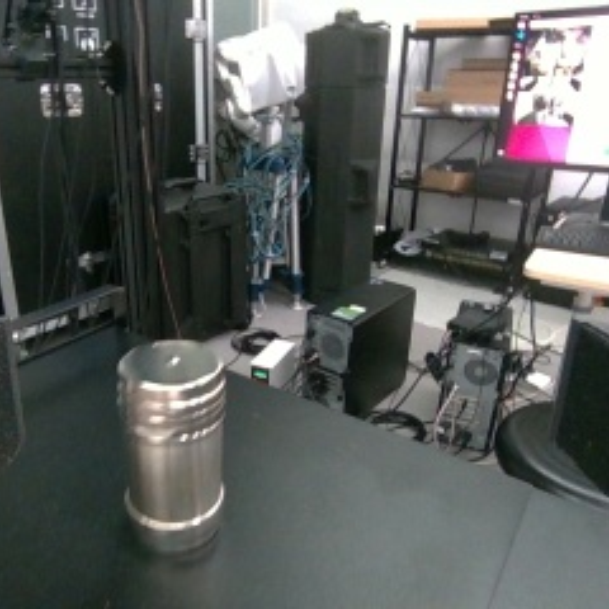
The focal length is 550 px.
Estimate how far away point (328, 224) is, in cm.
238.9
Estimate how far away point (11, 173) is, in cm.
183.1
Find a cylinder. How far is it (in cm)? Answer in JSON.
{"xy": [171, 445], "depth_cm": 20.7}
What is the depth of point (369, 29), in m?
2.149
